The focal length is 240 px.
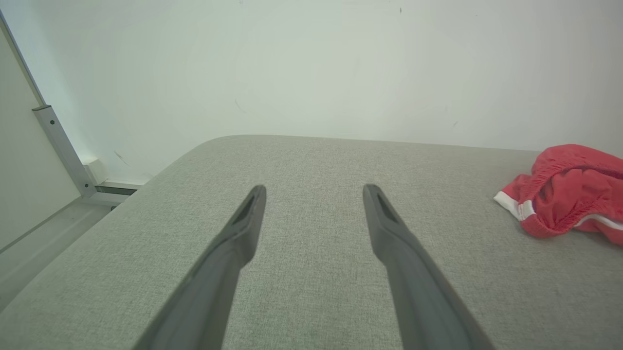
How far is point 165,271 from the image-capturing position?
0.227 m

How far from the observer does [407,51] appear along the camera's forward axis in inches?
21.51

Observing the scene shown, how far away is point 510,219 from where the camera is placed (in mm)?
268

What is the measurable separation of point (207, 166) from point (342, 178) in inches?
8.98

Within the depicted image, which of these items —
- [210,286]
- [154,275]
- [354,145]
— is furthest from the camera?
[354,145]

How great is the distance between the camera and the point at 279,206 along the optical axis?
295 mm

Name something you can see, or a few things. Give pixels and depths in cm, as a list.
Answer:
- metal rail (61,150): 68.0 cm

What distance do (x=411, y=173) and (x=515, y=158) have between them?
231 mm

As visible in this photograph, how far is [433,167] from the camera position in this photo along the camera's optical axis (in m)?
0.370

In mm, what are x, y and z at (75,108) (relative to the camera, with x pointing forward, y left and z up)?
(721, 746, 245)

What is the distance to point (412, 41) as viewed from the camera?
53.5cm

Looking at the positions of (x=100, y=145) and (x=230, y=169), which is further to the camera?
(x=100, y=145)

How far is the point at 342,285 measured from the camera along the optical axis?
212mm

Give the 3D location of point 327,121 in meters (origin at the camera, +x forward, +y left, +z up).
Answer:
(0.651, -0.048, 0.174)

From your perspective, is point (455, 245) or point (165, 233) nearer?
point (455, 245)

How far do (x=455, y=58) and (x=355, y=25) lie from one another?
0.247 meters

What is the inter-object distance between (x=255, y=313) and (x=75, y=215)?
89.1 centimetres

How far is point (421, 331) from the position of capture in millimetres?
61
